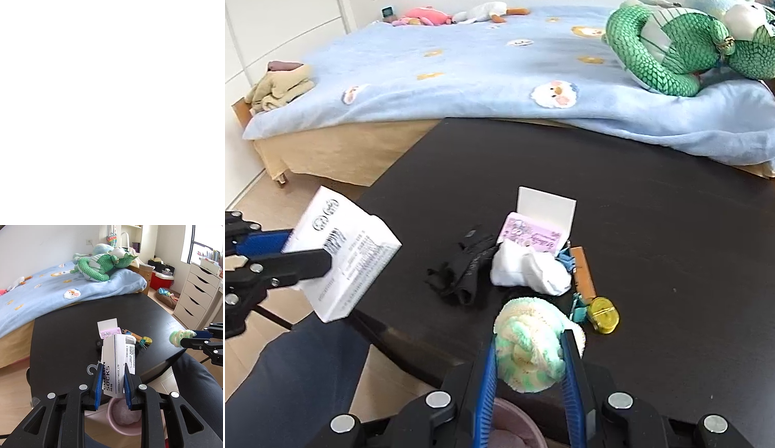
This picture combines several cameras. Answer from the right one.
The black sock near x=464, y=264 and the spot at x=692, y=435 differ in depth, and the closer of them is the spot at x=692, y=435.
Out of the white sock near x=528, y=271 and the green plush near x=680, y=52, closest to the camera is the white sock.
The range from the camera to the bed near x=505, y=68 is 68 cm.
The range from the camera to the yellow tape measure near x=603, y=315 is 24 cm.
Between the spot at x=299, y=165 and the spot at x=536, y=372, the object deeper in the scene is the spot at x=299, y=165.
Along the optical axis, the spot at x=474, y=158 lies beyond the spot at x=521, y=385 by 36 cm.
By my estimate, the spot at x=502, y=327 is 11 cm from the camera.
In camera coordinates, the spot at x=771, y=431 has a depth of 14 cm.
